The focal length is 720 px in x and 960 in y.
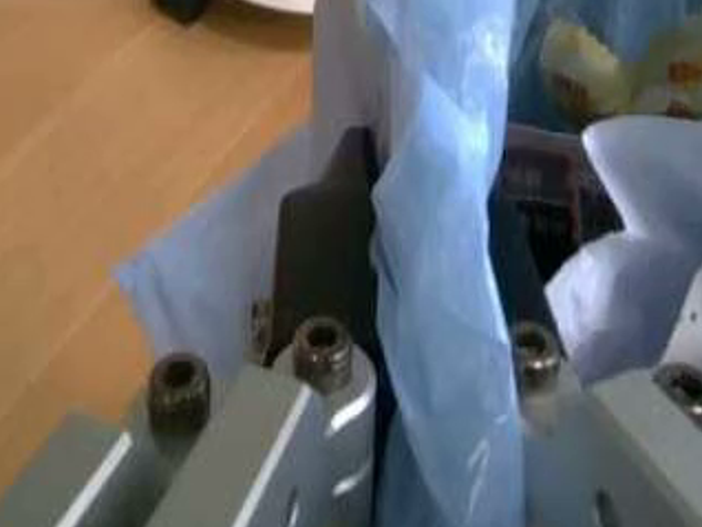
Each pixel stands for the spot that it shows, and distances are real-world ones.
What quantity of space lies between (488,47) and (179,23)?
25.99 inches

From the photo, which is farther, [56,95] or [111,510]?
[56,95]

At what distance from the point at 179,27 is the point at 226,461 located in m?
0.681

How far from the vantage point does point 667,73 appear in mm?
195

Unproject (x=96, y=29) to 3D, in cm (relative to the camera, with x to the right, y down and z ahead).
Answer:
(-25.4, -17.5, 69.2)

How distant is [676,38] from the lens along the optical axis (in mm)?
192

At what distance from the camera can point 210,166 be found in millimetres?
639

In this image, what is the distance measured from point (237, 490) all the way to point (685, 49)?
16.4 cm

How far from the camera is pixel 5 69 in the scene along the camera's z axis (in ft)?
2.134

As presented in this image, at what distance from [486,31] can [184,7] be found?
0.652 metres

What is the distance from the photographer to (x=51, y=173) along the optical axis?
60.9cm

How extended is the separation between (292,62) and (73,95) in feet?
0.696

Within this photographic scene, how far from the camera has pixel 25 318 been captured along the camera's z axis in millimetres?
547

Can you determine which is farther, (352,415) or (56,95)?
(56,95)

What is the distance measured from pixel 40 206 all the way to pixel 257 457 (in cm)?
57.4

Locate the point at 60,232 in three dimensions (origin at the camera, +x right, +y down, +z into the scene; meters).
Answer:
(-0.240, -0.020, 0.584)

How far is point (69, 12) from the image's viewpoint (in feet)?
2.286

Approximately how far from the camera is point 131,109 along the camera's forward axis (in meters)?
0.654

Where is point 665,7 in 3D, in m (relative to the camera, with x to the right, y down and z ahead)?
(0.087, -0.053, 0.196)

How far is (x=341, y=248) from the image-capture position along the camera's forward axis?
0.110 meters
